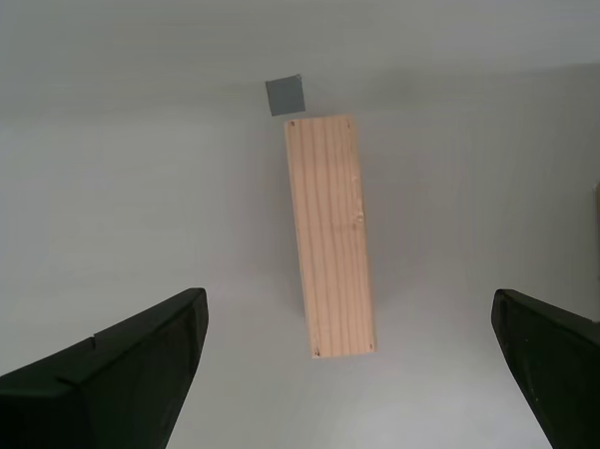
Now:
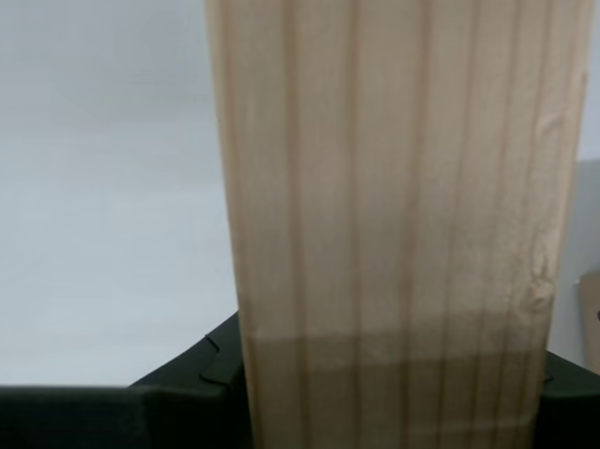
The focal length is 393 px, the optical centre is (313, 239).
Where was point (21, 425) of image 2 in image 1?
on the gripper
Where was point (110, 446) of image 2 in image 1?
on the gripper
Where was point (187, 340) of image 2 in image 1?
[201, 238]
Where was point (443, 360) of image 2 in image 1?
moved
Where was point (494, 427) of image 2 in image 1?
on the gripper
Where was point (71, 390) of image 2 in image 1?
on the gripper
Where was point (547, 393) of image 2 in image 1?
on the gripper
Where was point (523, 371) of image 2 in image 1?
on the gripper
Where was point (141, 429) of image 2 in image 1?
on the gripper
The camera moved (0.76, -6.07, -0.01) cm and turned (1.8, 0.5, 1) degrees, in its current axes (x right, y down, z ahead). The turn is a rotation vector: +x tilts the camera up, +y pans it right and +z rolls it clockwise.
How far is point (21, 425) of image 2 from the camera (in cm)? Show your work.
In image 1: it moves with the camera, so can't triangulate
Estimated depth ~ 3.5 cm
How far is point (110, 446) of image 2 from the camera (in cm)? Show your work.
In image 1: it moves with the camera, so can't triangulate
Estimated depth ~ 3.5 cm
